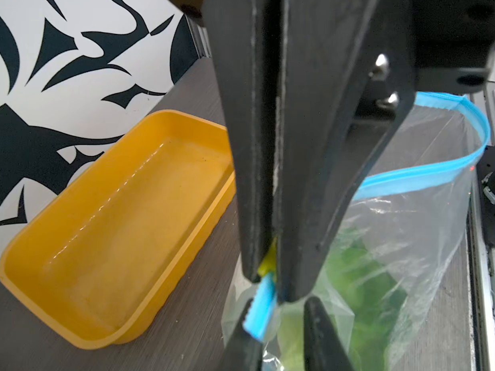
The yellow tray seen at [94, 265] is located 45.0 cm from the end effector's fingertips.
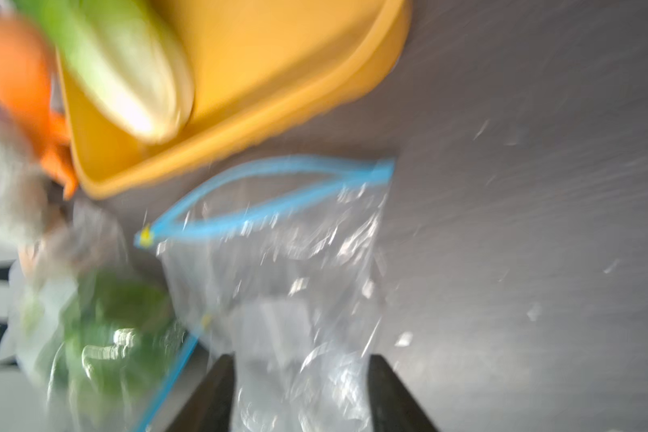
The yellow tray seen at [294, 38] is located 21.7 cm from the end effector's fingertips.
